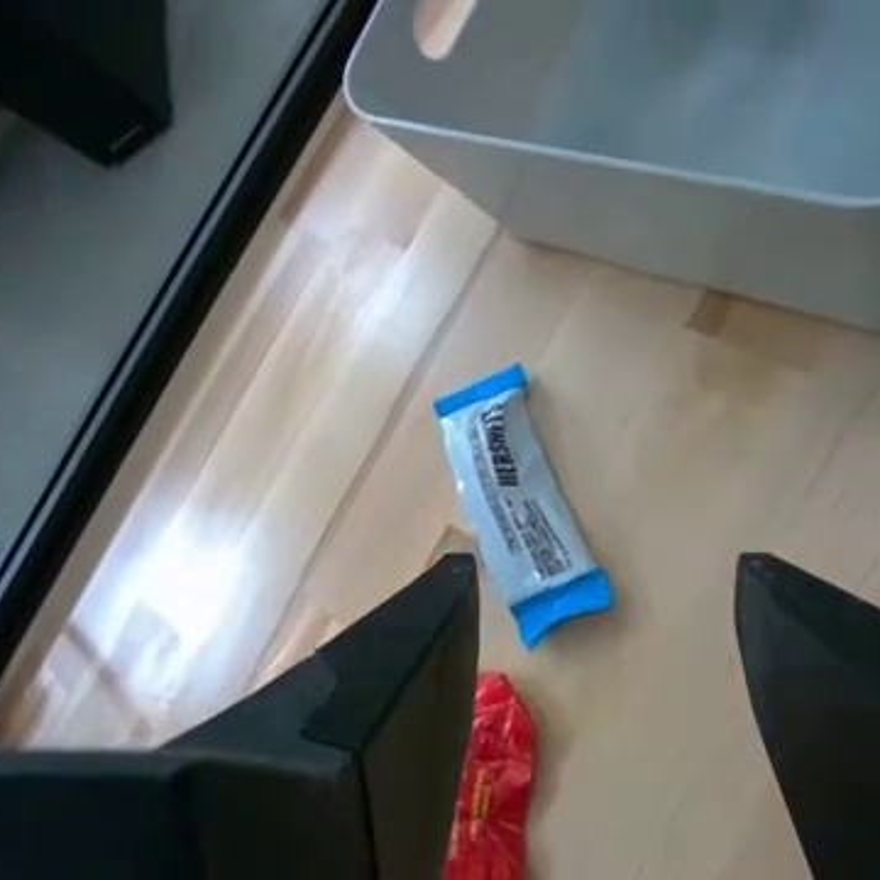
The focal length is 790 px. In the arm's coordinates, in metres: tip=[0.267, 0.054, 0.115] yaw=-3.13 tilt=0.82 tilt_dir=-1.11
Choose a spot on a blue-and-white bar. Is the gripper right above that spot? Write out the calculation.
Blue-and-white bar: pixel (524, 509)
Spot straight below the gripper: (773, 669)
Error right in the picture ≈ -0.068 m
Error up in the picture ≈ 0.051 m
Picture right, in the arm's axes = (cos(yaw), sin(yaw)) = (cos(-3.13), sin(-3.13)) = (-1.000, -0.012)
Picture up, in the arm's axes = (-sin(yaw), cos(yaw)) = (0.012, -1.000)
Move = error right × picture right + error up × picture up = -0.068 × (-1.000, -0.012) + 0.051 × (0.012, -1.000) = (0.069, -0.050) m
Target = tip + move = (0.267, 0.054) + (0.069, -0.050) = (0.336, 0.004) m
Distance to move = √(0.069² + (-0.050)²) = 0.085 m
Lined up (within 0.02 m)? 0.085 ≥ 0.02, so no
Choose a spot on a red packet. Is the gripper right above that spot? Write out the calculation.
Red packet: pixel (490, 771)
Spot straight below the gripper: (773, 669)
Error right in the picture ≈ -0.083 m
Error up in the picture ≈ -0.026 m
Picture right, in the arm's axes = (cos(yaw), sin(yaw)) = (cos(-3.13), sin(-3.13)) = (-1.000, -0.012)
Picture up, in the arm's axes = (-sin(yaw), cos(yaw)) = (0.012, -1.000)
Move = error right × picture right + error up × picture up = -0.083 × (-1.000, -0.012) + (-0.026) × (0.012, -1.000) = (0.083, 0.027) m
Target = tip + move = (0.267, 0.054) + (0.083, 0.027) = (0.350, 0.081) m
Distance to move = √(0.083² + 0.027²) = 0.087 m
Lined up (within 0.02 m)? 0.087 ≥ 0.02, so no
